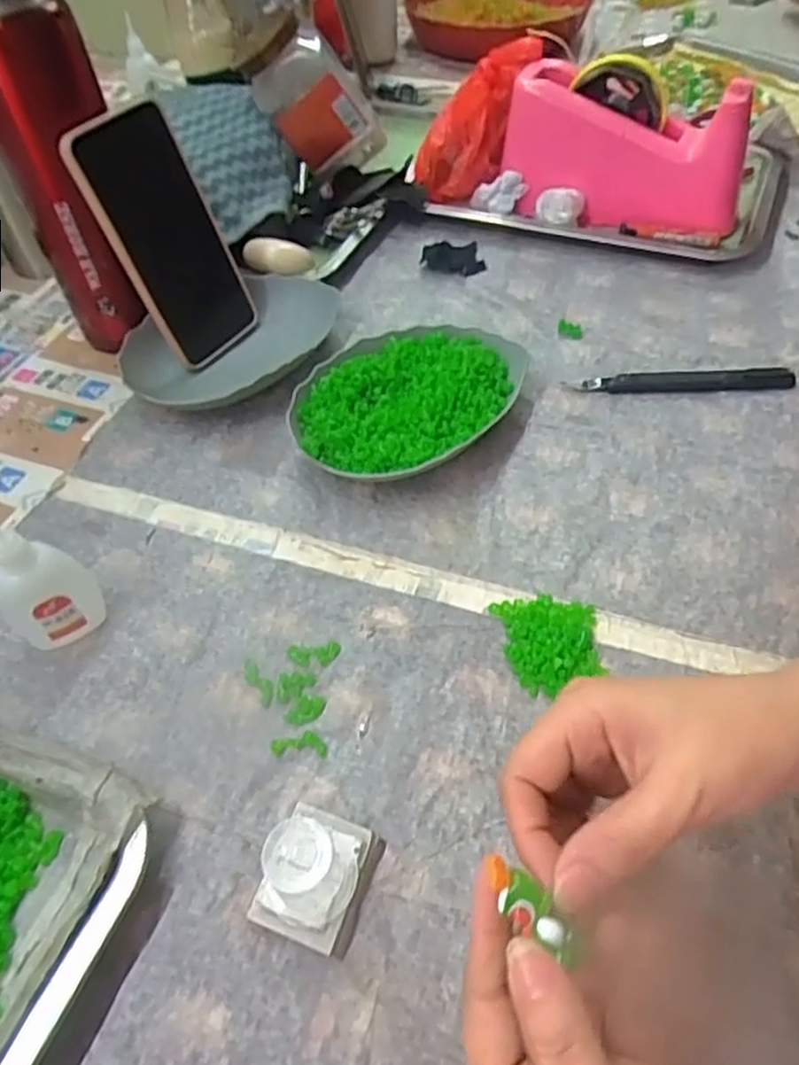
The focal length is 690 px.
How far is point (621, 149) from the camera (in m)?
0.546
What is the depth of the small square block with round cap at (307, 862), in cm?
28.3
